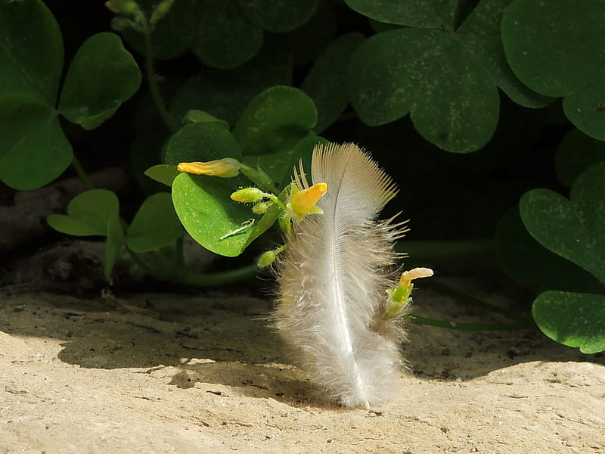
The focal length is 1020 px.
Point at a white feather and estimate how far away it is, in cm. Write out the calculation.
Pixel: (343, 280)
Edges: (339, 146), (345, 405)
Span in pixels = sqrt((345 - 339)^2 + (405 - 146)^2) = 259 px
True span: about 4.8 cm
Distance = focal length * true span / span in pixels = 1020 * 4.8 / 259 = 18.9 cm
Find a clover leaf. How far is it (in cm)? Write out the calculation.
Pixel: (94, 222)
Edges: (72, 200), (120, 247)
Span in pixels = sqrt((120 - 72)^2 + (247 - 200)^2) = 67 px
True span: about 1.4 cm
Distance = focal length * true span / span in pixels = 1020 * 1.4 / 67 = 21.3 cm
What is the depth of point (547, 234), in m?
0.216
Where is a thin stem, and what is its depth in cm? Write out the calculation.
Pixel: (196, 276)
Edges: (134, 261), (253, 276)
Span in pixels = sqrt((253 - 134)^2 + (276 - 261)^2) = 120 px
True span: about 2.7 cm
Distance = focal length * true span / span in pixels = 1020 * 2.7 / 120 = 22.9 cm
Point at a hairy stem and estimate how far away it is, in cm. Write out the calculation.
Pixel: (154, 83)
Edges: (146, 25), (171, 133)
Span in pixels = sqrt((171 - 146)^2 + (133 - 25)^2) = 111 px
True span: about 2.4 cm
Distance = focal length * true span / span in pixels = 1020 * 2.4 / 111 = 22.1 cm
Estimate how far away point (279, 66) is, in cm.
24.2
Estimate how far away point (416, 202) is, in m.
0.281
